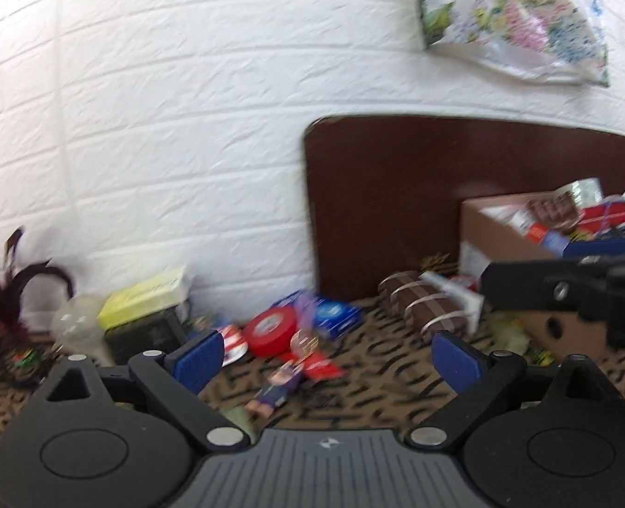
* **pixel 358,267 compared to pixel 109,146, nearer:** Pixel 109,146.
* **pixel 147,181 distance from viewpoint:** 0.36 meters.
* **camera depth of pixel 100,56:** 0.30 meters.
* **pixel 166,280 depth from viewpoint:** 0.38 meters.
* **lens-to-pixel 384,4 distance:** 0.34 meters.
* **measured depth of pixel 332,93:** 0.37 meters.
